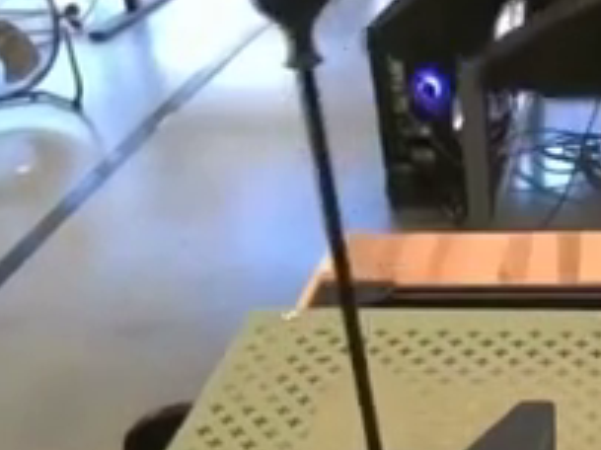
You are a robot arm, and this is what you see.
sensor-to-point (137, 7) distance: 4.76 meters.
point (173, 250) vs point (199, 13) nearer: Point (173, 250).
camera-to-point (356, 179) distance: 2.92 meters.
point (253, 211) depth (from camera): 2.91 meters.
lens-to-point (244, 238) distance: 2.76 meters.
